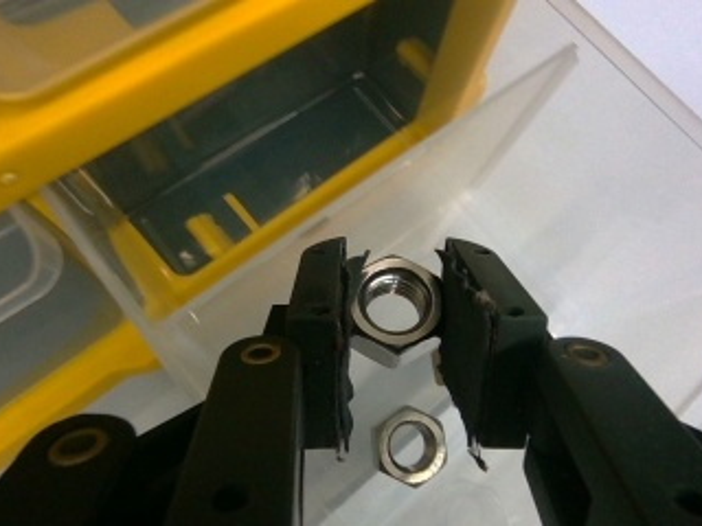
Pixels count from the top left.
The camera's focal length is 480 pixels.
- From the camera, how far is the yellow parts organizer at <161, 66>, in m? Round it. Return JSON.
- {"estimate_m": 0.08}
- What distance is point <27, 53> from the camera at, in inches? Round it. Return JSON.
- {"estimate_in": 3}
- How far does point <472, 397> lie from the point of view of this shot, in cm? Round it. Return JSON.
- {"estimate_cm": 8}
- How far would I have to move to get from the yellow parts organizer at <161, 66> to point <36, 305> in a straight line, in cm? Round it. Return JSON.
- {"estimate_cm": 7}
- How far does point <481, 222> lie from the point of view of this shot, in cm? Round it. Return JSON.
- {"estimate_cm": 21}
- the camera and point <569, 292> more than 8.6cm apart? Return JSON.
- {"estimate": true}
